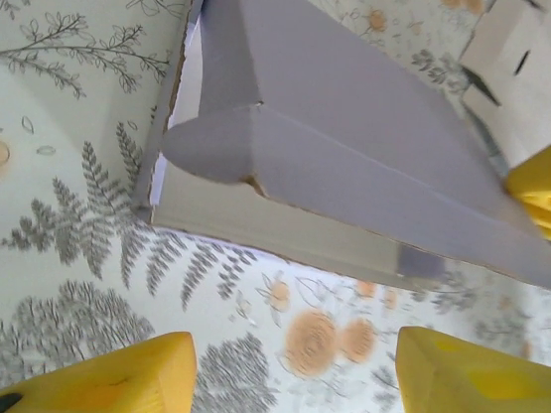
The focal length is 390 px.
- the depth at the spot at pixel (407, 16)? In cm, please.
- About 31.4 centimetres
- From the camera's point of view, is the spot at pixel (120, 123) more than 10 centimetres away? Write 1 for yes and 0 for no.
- 1
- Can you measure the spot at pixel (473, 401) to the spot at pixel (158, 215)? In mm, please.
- About 164 millimetres
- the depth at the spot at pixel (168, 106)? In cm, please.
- About 19.3 centimetres
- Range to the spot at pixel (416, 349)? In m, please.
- About 0.077 metres
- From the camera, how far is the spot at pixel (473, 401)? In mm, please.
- About 59 millimetres
